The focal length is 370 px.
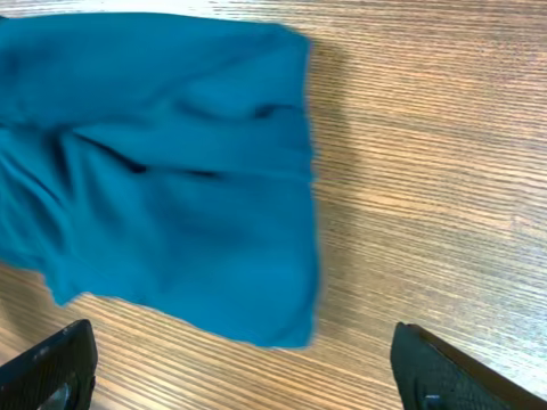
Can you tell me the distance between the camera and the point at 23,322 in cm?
36.8

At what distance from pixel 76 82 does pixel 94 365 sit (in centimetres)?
23.7

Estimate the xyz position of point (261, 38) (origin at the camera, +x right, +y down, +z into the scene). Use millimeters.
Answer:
(-7, -99, 219)

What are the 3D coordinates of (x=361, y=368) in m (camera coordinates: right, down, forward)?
(0.061, 0.113, 0.258)

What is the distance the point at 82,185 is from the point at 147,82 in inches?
3.74

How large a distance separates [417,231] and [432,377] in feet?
0.52

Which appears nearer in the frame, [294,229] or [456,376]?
[456,376]

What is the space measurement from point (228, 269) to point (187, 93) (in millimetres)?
122

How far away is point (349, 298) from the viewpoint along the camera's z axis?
0.816ft

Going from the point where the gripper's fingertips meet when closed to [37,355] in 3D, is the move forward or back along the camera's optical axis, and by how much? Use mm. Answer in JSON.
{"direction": "back", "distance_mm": 27}

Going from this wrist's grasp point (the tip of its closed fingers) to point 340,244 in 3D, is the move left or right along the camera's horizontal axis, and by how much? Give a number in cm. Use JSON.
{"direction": "right", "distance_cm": 4.8}

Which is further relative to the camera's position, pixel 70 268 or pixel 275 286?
pixel 70 268

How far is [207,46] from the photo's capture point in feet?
0.74

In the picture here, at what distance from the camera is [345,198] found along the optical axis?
0.764 ft

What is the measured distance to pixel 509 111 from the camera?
0.642 ft

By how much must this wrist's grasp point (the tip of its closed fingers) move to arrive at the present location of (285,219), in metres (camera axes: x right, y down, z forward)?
(0.013, -0.025, 0.150)

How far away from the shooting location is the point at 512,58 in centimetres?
19.0

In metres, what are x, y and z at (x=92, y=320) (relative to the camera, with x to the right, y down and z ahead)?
(-0.168, 0.108, 0.333)

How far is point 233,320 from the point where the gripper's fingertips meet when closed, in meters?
0.18

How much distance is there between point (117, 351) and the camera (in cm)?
33.2

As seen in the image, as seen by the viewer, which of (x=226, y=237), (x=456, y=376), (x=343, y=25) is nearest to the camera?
(x=456, y=376)

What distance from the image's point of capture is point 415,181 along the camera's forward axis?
0.22 metres

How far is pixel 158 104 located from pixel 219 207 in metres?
0.08

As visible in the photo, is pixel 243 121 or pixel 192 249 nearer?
pixel 243 121

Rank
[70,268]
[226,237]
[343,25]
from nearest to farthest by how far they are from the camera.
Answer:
1. [343,25]
2. [226,237]
3. [70,268]

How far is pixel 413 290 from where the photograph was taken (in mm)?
234

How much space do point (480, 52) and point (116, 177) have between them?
9.52 inches
